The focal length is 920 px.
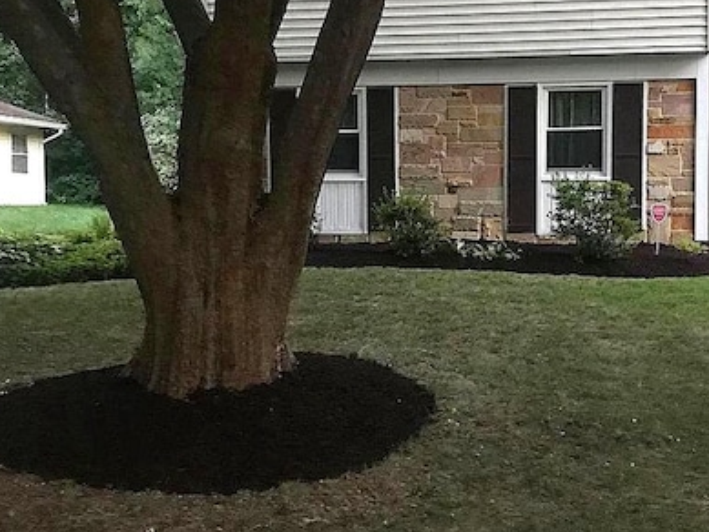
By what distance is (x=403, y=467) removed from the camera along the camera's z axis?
168 inches

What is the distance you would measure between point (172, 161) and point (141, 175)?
1498 cm

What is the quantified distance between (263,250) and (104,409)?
1106mm

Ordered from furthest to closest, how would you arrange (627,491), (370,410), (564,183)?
(564,183) → (370,410) → (627,491)

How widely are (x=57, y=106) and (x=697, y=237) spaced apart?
8.68 meters

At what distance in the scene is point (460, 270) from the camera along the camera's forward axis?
923cm

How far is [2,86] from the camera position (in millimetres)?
28449

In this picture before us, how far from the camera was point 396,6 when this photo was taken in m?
11.4

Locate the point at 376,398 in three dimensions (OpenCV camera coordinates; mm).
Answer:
(123, 721, 5040)

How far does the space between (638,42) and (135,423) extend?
27.2 feet

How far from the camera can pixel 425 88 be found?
11537 mm

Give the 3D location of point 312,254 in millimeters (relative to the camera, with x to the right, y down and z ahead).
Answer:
(-474, -138, 10683)

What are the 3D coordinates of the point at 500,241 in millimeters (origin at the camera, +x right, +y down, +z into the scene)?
(1725, -291, 10758)

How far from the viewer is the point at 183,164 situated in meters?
4.51

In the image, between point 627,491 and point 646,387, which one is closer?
point 627,491

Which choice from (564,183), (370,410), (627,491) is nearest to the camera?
(627,491)

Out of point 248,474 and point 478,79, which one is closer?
point 248,474

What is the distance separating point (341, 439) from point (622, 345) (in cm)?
281

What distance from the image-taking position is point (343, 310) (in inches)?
297

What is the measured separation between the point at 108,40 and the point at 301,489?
7.12ft

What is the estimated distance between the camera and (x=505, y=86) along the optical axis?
1124cm

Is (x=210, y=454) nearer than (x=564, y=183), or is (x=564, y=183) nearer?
(x=210, y=454)

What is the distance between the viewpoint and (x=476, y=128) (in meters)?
11.4
